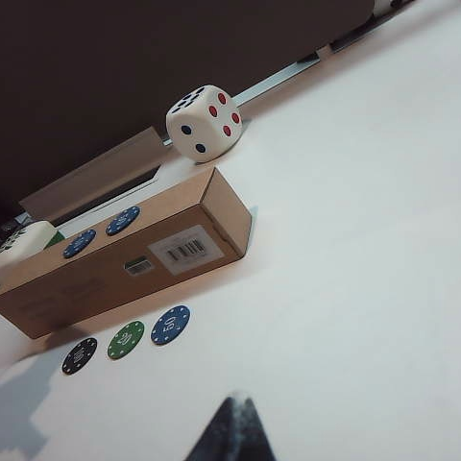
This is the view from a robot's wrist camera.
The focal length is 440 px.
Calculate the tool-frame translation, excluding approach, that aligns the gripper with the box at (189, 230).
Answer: left 7.5cm, down 11.9cm
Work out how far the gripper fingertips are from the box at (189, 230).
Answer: 29.7cm
